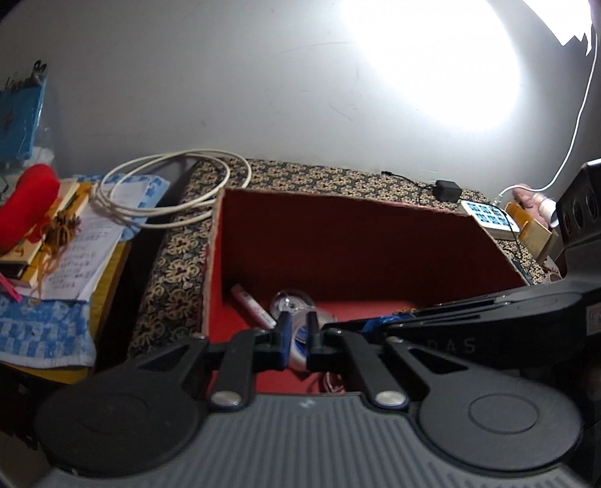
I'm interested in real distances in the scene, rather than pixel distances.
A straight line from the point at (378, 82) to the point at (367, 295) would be 0.454 metres long.
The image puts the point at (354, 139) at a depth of 0.591 metres.
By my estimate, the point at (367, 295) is 0.342 metres from the camera.
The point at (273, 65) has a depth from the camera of 0.457 metres.
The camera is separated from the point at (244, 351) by 0.083 metres.
